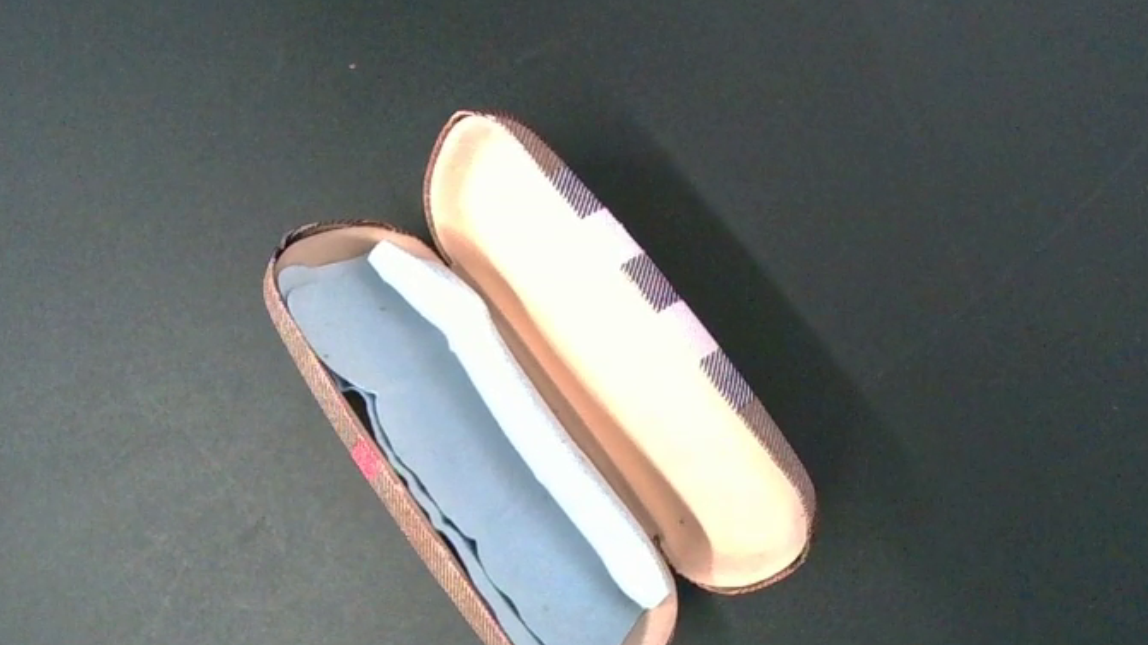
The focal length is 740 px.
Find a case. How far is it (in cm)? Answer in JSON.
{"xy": [674, 481], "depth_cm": 22.9}
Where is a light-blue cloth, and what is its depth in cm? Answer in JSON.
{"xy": [384, 349], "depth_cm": 21.7}
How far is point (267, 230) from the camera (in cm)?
25.8
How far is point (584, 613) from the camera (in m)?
0.212
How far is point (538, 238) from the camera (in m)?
0.220
